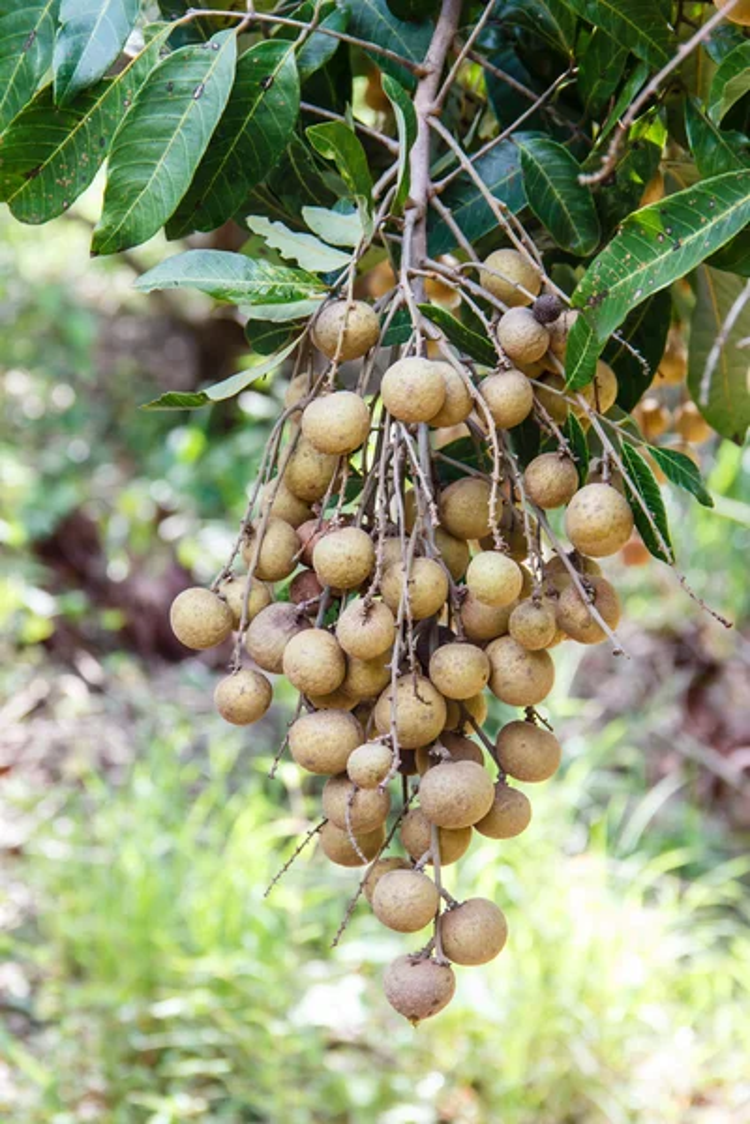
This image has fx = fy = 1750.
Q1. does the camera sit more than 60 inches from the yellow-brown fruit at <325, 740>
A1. nope

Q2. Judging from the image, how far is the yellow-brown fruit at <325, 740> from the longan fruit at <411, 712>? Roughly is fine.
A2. about 3 centimeters

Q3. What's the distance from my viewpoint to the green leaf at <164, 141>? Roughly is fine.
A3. about 64 centimeters

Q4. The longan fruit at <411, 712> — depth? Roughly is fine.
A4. about 61 centimeters

